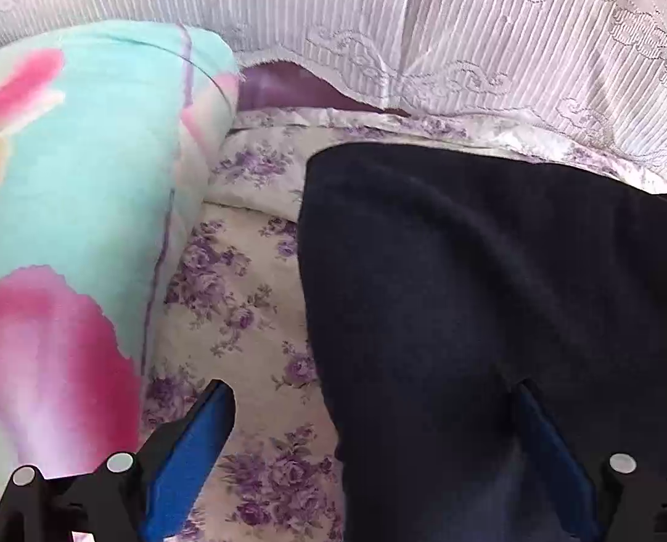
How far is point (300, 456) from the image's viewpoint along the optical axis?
0.746ft

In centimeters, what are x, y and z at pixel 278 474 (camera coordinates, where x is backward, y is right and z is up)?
(-21.8, -3.8, -13.0)

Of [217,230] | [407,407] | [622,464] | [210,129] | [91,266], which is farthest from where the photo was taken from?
[217,230]

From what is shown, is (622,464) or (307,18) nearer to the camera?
(622,464)

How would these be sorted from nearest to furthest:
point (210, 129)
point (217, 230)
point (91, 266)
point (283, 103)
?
1. point (91, 266)
2. point (210, 129)
3. point (217, 230)
4. point (283, 103)

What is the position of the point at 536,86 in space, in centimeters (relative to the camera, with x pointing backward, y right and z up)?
(-25.7, 16.5, 15.7)

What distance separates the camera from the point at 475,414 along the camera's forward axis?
0.339 ft

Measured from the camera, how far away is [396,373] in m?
0.111

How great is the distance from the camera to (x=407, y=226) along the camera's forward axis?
131mm

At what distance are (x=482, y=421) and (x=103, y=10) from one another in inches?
14.44

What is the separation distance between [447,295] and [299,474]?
171mm

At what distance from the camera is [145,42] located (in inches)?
8.05

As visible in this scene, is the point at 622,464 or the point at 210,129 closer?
the point at 622,464

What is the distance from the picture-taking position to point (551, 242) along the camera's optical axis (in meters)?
0.118

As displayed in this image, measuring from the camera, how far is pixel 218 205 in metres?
0.292

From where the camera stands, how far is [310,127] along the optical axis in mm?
323

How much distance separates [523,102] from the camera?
0.897 ft

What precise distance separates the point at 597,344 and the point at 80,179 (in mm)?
239

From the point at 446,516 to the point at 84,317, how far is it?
166 millimetres

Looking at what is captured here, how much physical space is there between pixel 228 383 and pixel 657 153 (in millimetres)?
430

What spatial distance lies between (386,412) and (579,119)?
1.020ft

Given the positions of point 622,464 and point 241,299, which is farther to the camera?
point 241,299

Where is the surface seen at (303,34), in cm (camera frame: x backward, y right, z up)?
(-27.1, -2.9, 19.6)
